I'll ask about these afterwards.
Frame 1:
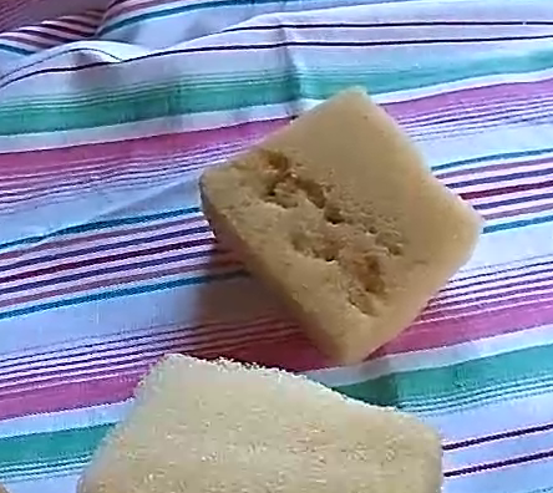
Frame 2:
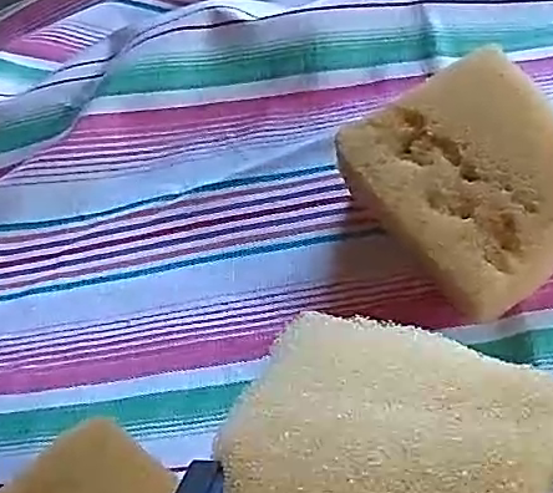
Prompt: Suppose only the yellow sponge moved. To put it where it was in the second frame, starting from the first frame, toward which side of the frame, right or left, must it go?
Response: right

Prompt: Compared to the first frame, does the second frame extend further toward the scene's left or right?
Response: left

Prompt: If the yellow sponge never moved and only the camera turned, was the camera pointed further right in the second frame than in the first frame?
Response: no

